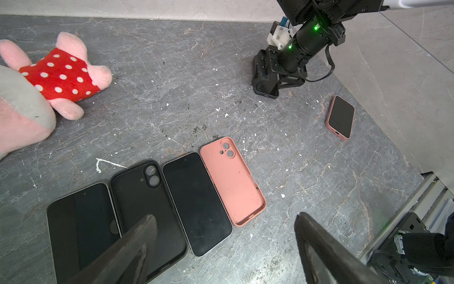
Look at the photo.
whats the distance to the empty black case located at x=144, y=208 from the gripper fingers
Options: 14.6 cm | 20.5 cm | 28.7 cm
20.5 cm
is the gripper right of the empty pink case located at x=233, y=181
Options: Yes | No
No
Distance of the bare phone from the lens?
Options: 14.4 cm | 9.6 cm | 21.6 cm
21.6 cm
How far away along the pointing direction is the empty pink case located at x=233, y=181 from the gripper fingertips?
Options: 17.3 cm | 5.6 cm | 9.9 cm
17.3 cm
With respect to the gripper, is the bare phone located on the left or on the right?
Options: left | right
left
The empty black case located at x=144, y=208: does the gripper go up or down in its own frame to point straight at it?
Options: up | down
down
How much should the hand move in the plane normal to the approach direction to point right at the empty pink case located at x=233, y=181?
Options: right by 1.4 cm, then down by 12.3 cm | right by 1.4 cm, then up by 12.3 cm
right by 1.4 cm, then down by 12.3 cm
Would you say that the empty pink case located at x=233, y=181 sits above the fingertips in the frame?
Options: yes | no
yes
